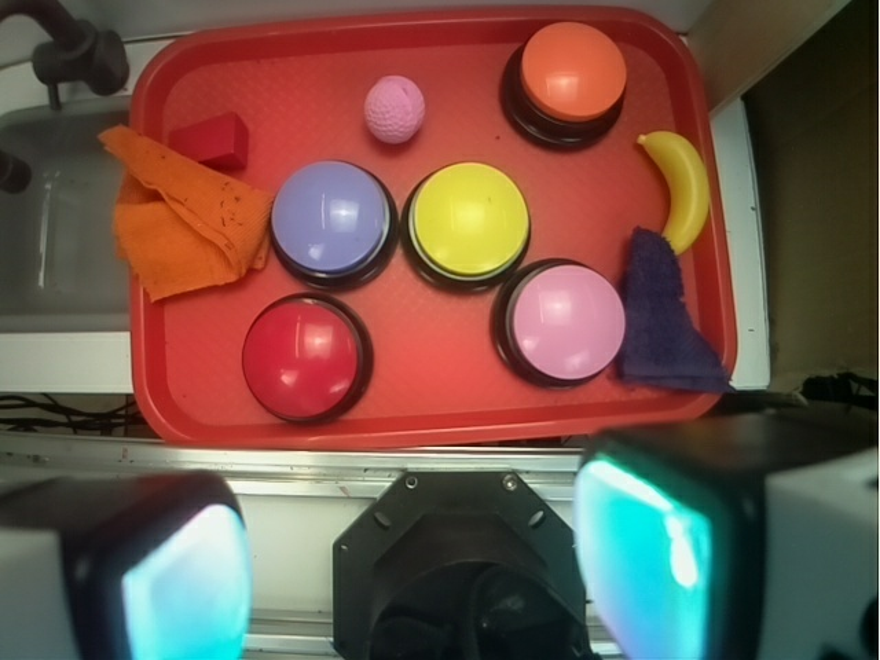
Question: If the photo were rotated 180 degrees, which side would the red block at pixel column 213, row 140 end up on, right or left?
A: left
B: right
Answer: B

Question: To set a cup down right next to the red block at pixel column 213, row 140, which side of the image should it go on, left or right?
A: right
B: left
Answer: B

